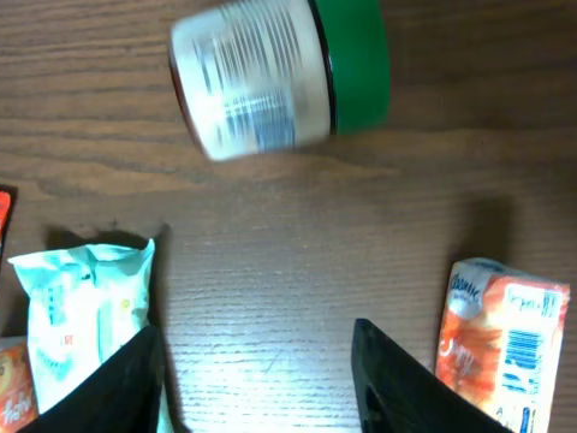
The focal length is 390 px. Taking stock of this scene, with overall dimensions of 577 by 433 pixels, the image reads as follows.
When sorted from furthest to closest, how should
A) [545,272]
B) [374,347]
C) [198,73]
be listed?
[545,272], [198,73], [374,347]

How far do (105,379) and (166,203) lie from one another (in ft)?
0.532

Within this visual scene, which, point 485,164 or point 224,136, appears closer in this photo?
point 224,136

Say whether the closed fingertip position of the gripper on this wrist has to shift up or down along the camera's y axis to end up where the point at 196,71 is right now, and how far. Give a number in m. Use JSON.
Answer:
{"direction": "up", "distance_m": 0.091}

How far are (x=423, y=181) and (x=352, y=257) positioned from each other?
0.181 feet

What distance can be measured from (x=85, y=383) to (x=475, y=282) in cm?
16.3

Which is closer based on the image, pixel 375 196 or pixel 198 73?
pixel 198 73

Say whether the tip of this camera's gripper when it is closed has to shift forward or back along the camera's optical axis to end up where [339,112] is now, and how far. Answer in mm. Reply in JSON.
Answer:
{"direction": "forward", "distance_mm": 69}

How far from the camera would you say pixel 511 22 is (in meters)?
0.213

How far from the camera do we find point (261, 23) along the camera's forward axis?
0.490 ft

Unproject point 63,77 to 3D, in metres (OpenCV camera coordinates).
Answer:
(-0.136, -0.084, 0.221)

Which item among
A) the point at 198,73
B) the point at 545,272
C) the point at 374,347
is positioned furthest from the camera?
the point at 545,272

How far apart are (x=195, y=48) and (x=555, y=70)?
183mm

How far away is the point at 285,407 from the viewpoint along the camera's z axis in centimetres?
21.6

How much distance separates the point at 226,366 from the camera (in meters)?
0.217

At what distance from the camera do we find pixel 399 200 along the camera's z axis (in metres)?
0.214

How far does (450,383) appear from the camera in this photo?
192 millimetres

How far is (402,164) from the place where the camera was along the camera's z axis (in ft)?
0.703

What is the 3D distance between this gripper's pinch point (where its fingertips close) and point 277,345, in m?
0.127

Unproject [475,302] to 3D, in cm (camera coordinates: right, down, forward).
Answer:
(8.0, 3.7, 17.6)

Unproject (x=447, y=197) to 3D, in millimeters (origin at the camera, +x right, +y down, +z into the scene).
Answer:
(83, -10, 213)

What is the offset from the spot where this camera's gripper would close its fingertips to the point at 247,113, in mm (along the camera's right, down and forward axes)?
(-7, -75, 60)

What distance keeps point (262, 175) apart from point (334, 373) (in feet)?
0.378

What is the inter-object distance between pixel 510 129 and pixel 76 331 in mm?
252

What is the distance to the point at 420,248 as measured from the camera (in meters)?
0.214

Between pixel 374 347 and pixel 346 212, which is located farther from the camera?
pixel 346 212

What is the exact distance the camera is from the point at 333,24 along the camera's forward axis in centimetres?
15.0
